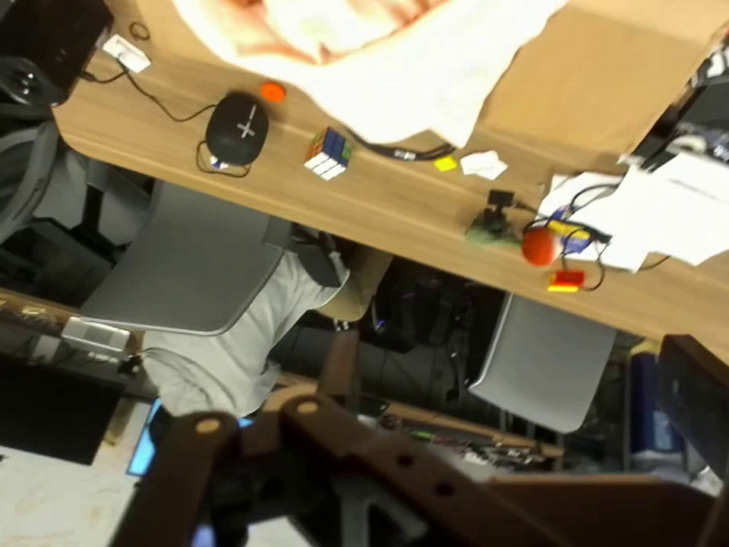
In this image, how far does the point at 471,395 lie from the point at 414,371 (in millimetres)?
384

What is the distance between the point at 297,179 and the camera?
3.806ft

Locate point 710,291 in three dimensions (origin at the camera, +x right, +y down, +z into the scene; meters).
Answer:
(0.772, 0.040, 1.190)

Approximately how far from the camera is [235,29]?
1.348 ft

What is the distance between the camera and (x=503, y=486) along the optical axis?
9.4 cm

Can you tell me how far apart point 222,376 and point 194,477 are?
175.5 centimetres

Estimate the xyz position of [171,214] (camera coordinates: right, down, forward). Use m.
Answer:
(-0.563, -0.173, 1.683)

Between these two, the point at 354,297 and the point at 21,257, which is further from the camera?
the point at 21,257

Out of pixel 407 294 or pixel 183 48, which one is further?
pixel 407 294

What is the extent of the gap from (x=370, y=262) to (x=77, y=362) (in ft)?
5.048

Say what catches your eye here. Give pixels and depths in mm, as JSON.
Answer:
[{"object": "crumpled peach cloth", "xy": [403, 76], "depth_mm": 404}]

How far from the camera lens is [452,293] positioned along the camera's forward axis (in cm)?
271.4

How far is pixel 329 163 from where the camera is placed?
0.994 metres

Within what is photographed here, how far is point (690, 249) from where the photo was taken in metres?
1.006

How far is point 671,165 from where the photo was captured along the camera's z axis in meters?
0.816

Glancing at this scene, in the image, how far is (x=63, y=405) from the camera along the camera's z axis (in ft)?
8.707

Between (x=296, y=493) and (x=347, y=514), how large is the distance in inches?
0.89

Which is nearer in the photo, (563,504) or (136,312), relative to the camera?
(563,504)
